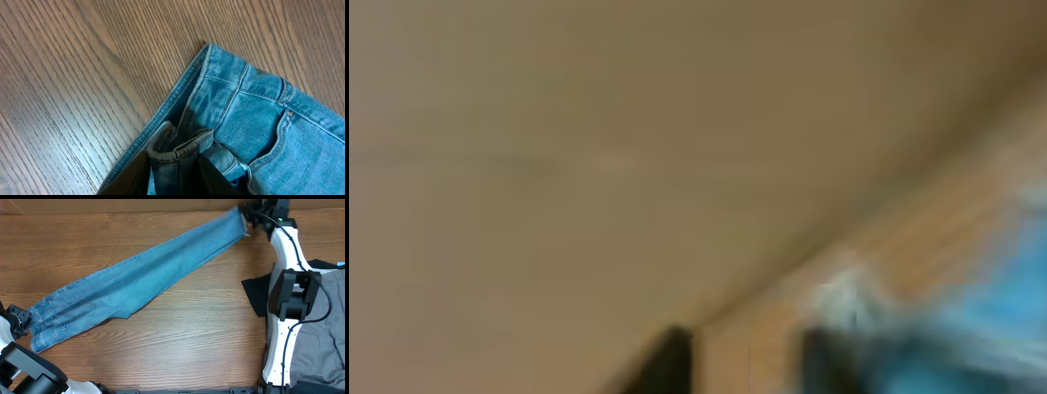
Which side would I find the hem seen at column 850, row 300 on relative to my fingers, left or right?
Compared with the jaws, the hem seen at column 850, row 300 is off to the right.
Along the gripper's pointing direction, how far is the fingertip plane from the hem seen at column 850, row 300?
Measured along the approach axis, the fingertips are short of the hem seen at column 850, row 300 by 14.4 cm.
